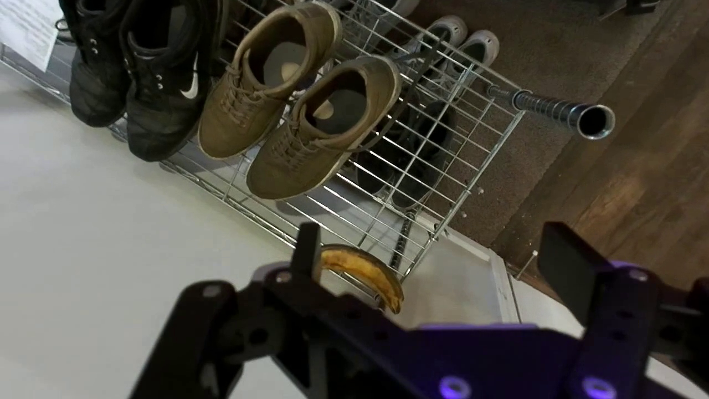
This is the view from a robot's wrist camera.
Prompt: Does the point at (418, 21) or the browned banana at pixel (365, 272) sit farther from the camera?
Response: the point at (418, 21)

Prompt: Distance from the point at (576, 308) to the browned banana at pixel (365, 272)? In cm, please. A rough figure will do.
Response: ~52 cm

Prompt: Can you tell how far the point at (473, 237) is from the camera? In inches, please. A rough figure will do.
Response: ~52 in

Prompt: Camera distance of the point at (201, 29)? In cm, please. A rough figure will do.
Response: ~58 cm

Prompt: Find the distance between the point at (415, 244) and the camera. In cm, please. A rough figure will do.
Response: ~104 cm

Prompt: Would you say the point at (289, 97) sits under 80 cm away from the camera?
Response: yes

